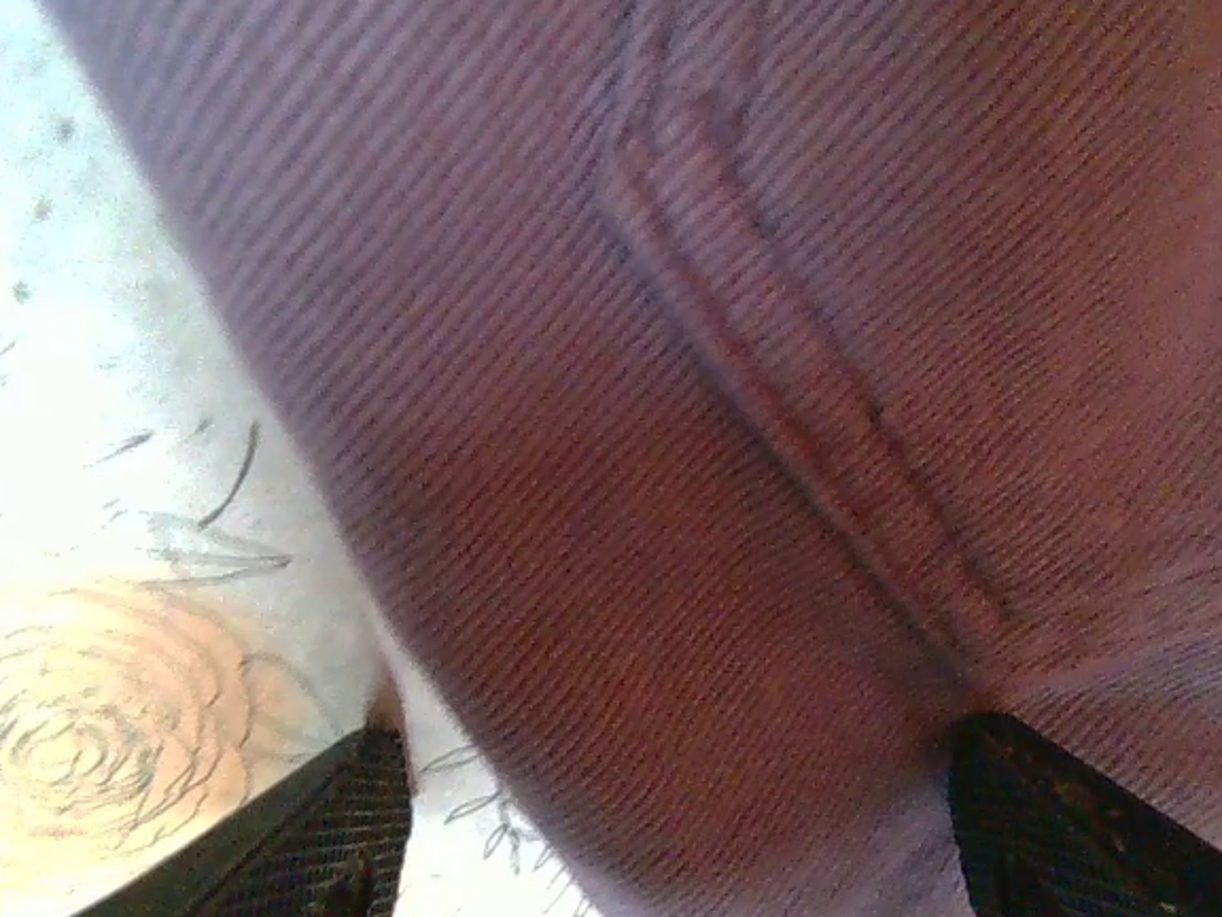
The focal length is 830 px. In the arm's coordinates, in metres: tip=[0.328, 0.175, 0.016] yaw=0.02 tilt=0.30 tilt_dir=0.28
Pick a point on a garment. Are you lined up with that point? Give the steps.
Garment: pixel (834, 391)
Where the gripper would land: (684, 760)
Gap right in the image ~ 0.011 m
Gap up in the image ~ 0.047 m
Image right, in the arm's axes = (cos(yaw), sin(yaw)) = (cos(0.02), sin(0.02)) = (1.000, 0.020)
Image up, in the arm's axes = (-sin(yaw), cos(yaw)) = (-0.020, 1.000)
Move = gap right * image right + gap up * image up = 0.011 * (1.000, 0.020) + 0.047 * (-0.020, 1.000) = (0.010, 0.047) m
New position = tip + move = (0.328, 0.175) + (0.010, 0.047) = (0.338, 0.222) m
Length of the move = sqrt(0.010**2 + 0.047**2) = 0.048 m
Lined up (within 0.02 m)? 0.048 >= 0.02, so no
